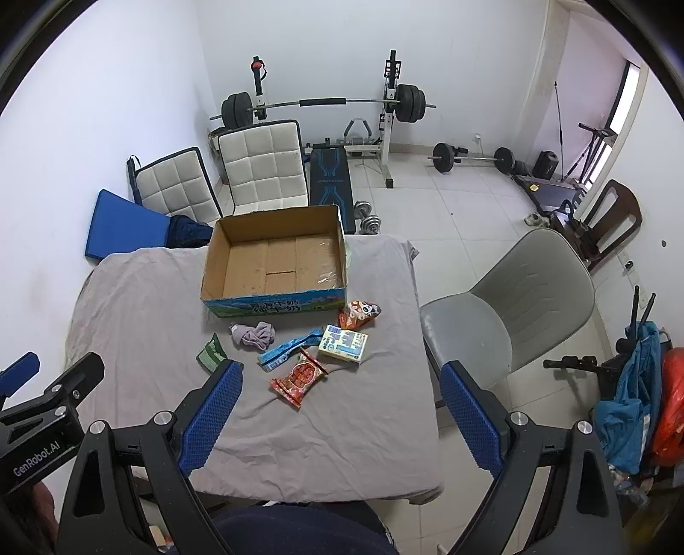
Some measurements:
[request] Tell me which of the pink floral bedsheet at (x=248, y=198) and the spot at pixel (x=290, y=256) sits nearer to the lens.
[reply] Pink floral bedsheet not found
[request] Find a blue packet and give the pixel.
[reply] (x=291, y=346)
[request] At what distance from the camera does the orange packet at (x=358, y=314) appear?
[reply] 610 millimeters
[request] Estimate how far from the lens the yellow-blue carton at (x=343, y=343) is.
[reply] 571 millimeters
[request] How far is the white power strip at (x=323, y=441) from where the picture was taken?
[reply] Not in frame
